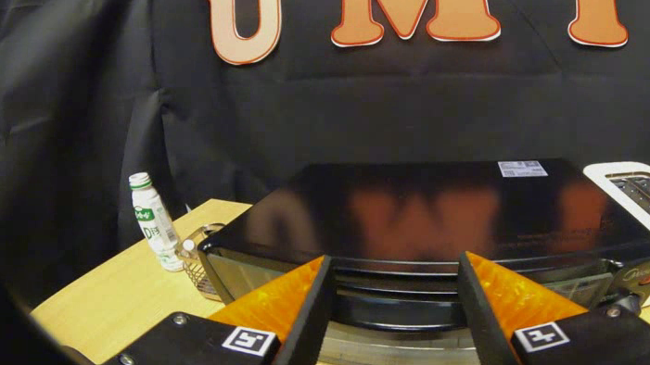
whether pixel (483,24) is farther from the viewer than the toaster oven at (430,226)
=> Yes.
Which is nearer to us in this shot, pixel (207,255) or pixel (224,22)?
=> pixel (207,255)
Between pixel (210,56) and the green cap at (141,182), which is nearer the lens?
=> green cap at (141,182)
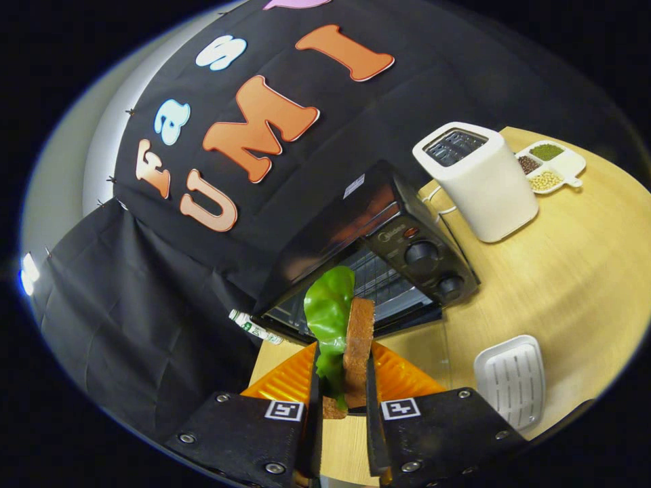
whether the white toaster at (483,179) is farther from the viewer than pixel (213,257)
=> No.
Which is nearer to us in this shot, the orange plate at (405,376) or the black toaster oven at (388,251)?
=> orange plate
Between pixel (455,118) and pixel (207,168), which is nearer the lens?
=> pixel (455,118)
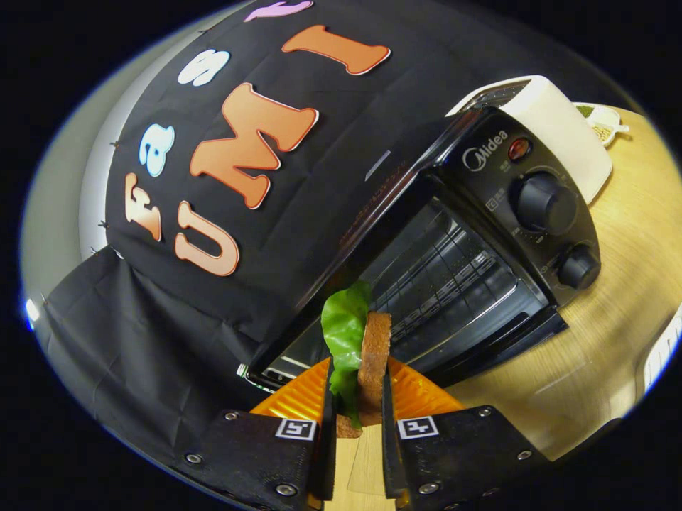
whether pixel (263,133) is farther from the viewer than the sandwich at (375,355)
=> Yes.
Which is nearer to us in this shot, pixel (439,118) or pixel (275,343)?
=> pixel (275,343)
Between pixel (388,124) and pixel (212,219), which is nearer the lens?
=> pixel (388,124)
